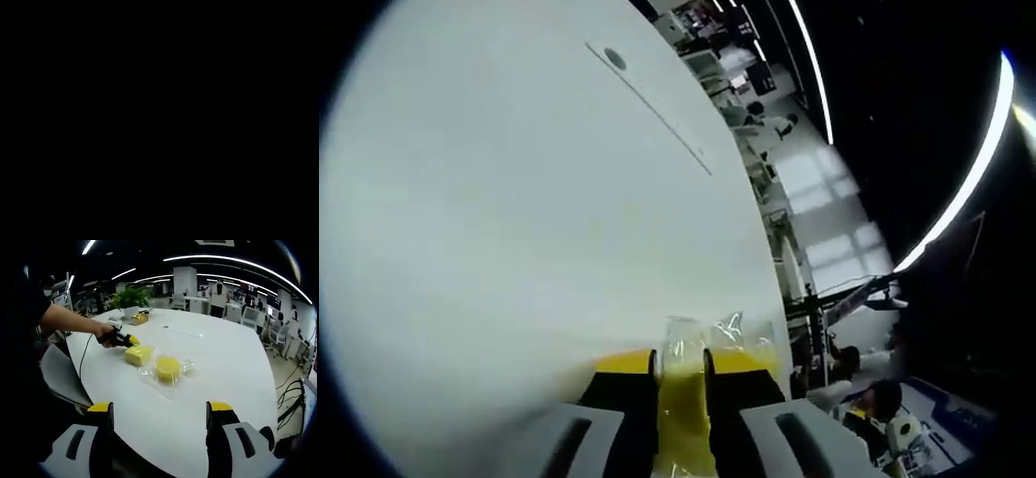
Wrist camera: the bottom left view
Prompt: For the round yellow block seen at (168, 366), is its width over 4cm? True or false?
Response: True

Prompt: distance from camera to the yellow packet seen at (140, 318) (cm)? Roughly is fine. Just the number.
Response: 77

